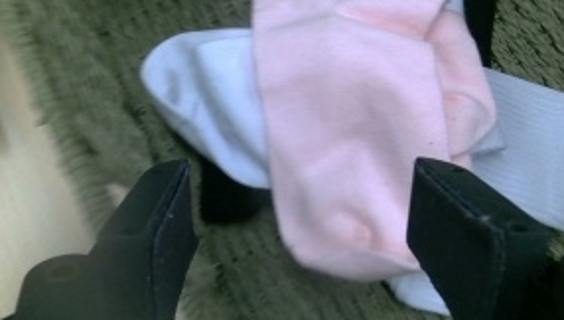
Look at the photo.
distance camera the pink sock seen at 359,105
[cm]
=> Its depth is about 18.7 cm.
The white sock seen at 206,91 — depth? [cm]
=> It's 20.6 cm away.
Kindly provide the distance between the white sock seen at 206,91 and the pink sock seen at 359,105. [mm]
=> approx 73 mm
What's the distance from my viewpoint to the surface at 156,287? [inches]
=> 2.8 in.
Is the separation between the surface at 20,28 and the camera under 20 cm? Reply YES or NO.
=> YES.
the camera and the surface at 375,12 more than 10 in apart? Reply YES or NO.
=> NO.
